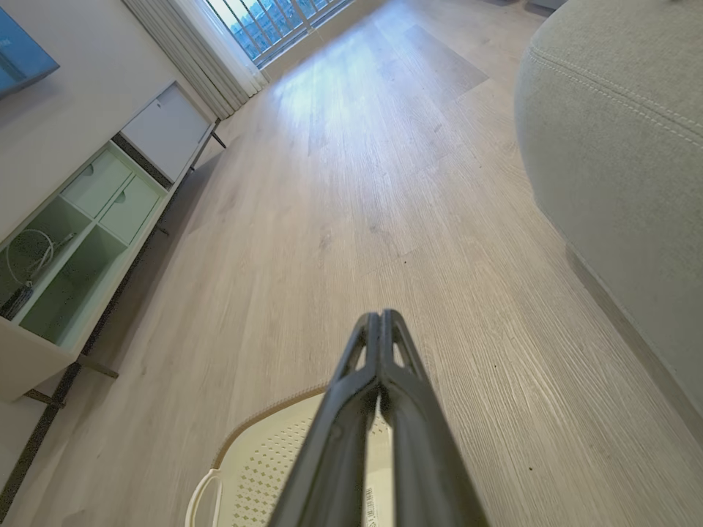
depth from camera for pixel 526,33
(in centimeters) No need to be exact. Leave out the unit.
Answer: 119
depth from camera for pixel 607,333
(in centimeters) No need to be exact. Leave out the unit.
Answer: 47
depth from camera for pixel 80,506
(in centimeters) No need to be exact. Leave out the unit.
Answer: 93
